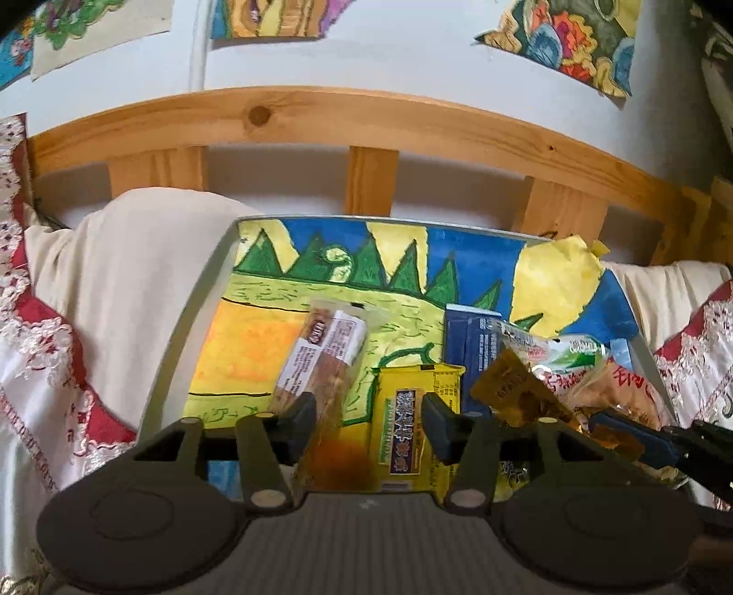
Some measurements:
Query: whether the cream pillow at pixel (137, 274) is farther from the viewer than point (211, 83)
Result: No
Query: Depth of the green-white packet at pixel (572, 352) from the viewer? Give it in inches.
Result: 9.3 in
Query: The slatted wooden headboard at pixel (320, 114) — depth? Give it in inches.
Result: 10.1 in
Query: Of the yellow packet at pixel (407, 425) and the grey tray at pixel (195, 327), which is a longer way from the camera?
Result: The grey tray
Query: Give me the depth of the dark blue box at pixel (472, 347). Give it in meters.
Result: 0.236 m
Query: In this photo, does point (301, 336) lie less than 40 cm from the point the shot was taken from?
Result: Yes
